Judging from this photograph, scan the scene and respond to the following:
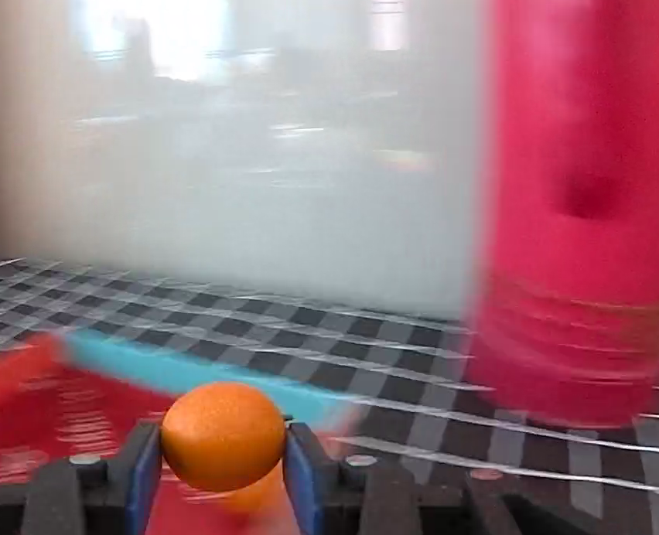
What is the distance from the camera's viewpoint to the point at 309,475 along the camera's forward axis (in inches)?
3.93

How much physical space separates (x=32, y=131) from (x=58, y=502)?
0.600m

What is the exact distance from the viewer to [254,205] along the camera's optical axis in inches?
20.03

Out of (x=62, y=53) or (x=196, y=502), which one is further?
(x=62, y=53)

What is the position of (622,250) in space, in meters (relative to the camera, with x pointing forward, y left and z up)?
(0.290, -0.164, 0.011)

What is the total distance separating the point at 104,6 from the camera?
0.496 meters

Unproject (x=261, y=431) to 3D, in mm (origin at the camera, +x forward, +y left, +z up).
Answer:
(118, 14, -34)

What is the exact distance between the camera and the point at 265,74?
473 mm

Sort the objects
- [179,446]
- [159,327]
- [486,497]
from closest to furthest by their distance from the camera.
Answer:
1. [486,497]
2. [179,446]
3. [159,327]

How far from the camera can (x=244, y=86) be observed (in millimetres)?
481

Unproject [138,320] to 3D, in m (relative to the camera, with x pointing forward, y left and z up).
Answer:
(0.436, 0.151, -0.042)

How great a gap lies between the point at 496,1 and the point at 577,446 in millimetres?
253

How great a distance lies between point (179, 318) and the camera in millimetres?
443

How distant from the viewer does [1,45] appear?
1.788 ft

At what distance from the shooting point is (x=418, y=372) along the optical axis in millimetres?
376

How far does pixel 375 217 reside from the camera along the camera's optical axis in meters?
0.479

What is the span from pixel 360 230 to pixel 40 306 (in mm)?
284

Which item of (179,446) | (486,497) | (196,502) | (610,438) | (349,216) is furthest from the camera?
(349,216)

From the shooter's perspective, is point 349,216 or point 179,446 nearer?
point 179,446

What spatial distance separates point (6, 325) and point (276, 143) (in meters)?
0.276

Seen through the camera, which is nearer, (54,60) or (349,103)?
(349,103)

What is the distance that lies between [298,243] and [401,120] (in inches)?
5.56

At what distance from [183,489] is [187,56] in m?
0.384
